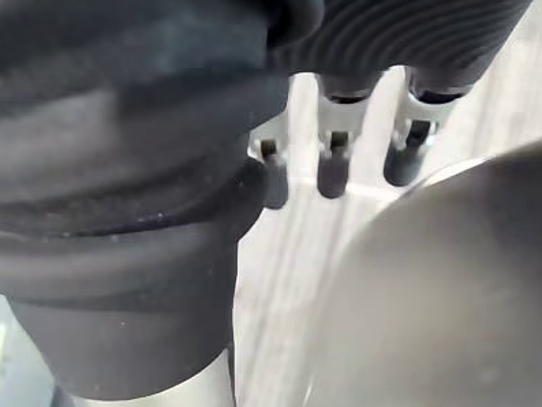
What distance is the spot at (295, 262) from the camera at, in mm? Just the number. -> 540
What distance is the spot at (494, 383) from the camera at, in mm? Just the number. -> 71
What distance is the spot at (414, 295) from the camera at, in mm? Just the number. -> 96
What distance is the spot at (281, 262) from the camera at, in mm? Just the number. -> 543
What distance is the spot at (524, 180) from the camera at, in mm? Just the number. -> 135
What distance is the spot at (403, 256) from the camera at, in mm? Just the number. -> 107
